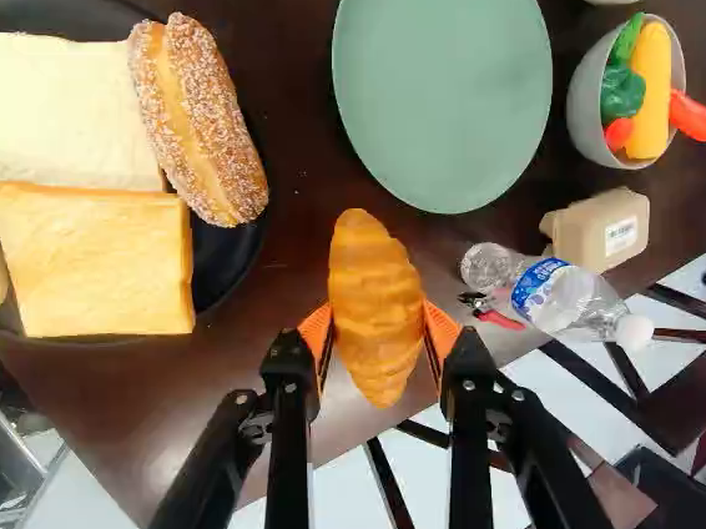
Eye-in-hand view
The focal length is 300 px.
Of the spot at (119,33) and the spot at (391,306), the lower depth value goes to the spot at (391,306).
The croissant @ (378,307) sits 0.168 metres from the camera.
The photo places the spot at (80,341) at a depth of 0.246 metres.
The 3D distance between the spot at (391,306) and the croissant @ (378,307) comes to 0.007 metres.
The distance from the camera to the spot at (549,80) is 0.318 metres.
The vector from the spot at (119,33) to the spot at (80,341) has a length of 0.225 metres.
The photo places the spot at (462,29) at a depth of 0.289 metres.
